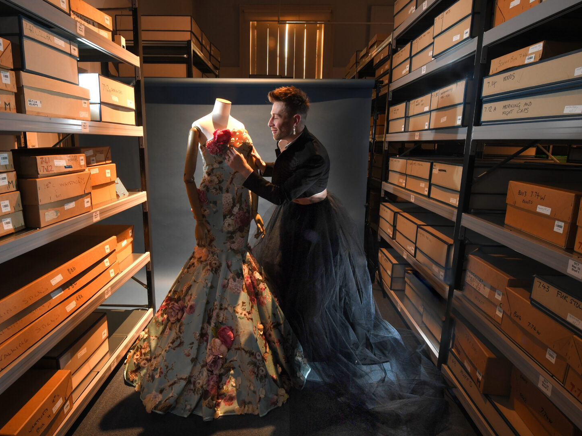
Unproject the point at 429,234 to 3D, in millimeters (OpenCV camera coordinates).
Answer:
(931, 110, 2527)

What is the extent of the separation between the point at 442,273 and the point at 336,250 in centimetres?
71

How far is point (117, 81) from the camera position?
2.05m

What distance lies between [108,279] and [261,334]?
93 cm

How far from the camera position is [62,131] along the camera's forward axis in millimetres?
1523

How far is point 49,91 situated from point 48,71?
0.08 metres

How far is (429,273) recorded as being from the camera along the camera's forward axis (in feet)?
8.19

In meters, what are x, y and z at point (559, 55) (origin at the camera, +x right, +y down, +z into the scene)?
(1.02, -0.62, 1.47)

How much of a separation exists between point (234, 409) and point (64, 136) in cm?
226

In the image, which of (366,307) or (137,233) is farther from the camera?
(137,233)

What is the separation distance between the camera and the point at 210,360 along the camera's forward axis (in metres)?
1.87

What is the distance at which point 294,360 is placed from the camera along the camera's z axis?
2.13 m

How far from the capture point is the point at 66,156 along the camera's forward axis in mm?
1628

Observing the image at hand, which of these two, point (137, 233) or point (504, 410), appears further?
point (137, 233)

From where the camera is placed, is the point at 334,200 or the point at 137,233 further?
the point at 137,233

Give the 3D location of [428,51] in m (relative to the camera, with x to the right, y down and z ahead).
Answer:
(0.93, -1.13, 2.56)

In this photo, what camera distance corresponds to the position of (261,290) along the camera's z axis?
2.07 m

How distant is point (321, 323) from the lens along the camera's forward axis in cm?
213

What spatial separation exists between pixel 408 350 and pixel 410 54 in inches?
85.4

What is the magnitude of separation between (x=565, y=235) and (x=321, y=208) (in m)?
1.14

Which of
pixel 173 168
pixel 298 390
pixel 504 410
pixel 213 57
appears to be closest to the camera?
pixel 504 410

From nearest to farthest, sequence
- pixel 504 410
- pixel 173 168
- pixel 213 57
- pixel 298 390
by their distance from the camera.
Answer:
pixel 504 410 → pixel 298 390 → pixel 173 168 → pixel 213 57

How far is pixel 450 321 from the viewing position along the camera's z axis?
7.26 feet
